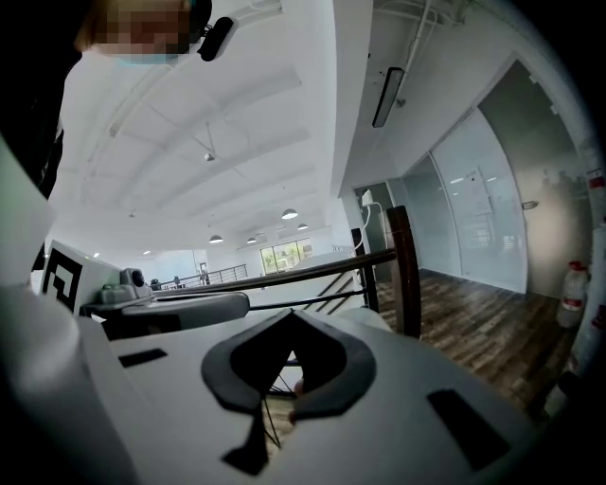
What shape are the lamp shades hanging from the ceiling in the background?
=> Dome-shaped
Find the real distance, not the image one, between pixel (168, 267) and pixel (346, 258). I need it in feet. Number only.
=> 22.1
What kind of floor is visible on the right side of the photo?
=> It is a dark, wood-look plank floor.
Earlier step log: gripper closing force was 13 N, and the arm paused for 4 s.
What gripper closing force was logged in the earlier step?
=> The logged gripper closing force was 13 N.
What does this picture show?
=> A fisheye view past a gripper shows a bright white indoor space with railings, hanging lamps, frosted glass panels and a dark wood floor, with a person partly in view at the top left.
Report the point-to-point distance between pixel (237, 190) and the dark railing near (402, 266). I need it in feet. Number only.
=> 15.0
